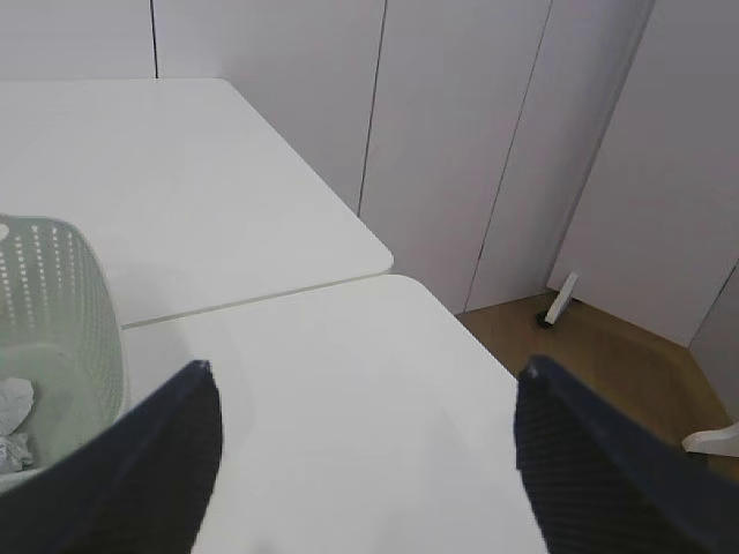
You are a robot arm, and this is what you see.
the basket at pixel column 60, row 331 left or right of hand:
left
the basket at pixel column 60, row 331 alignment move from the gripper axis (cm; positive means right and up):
-20.7, -13.8
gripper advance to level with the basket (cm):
24.3
